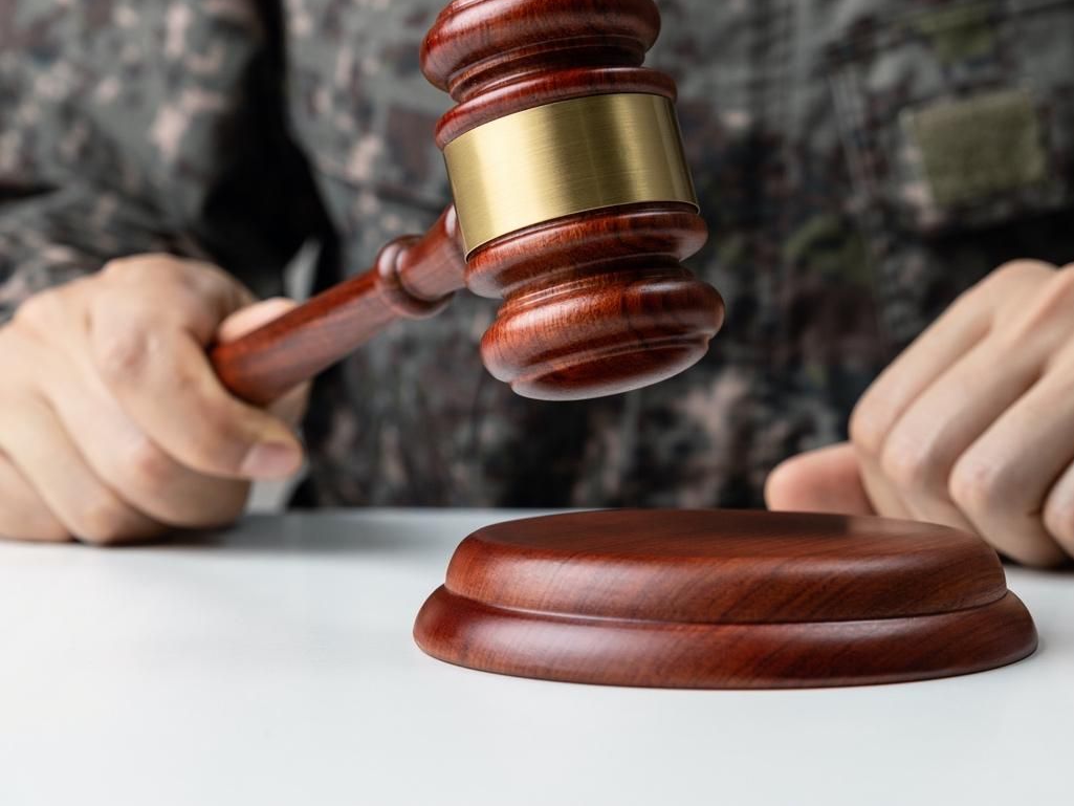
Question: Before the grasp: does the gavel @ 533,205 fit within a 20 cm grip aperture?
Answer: Yes.

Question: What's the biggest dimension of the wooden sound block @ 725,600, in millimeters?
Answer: It's about 101 mm long.

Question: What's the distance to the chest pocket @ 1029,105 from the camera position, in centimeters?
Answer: Its depth is about 68.1 cm.

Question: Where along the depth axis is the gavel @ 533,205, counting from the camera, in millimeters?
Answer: 401 mm from the camera.

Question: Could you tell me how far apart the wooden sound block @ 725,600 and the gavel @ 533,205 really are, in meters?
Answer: Looks like 0.077 m.

